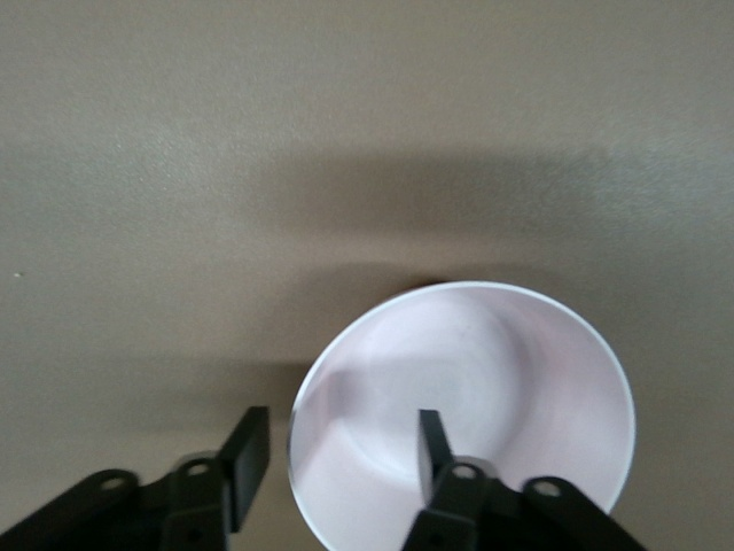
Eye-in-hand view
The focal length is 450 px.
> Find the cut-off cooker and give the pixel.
I don't see any cut-off cooker in this image.
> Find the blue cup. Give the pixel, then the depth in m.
I don't see the blue cup anywhere in the frame.
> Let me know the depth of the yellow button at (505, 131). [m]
The camera can't see the yellow button from here.
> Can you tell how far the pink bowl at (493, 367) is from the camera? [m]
Somewhere near 0.190 metres.
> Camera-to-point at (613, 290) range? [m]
Looks like 0.188 metres.
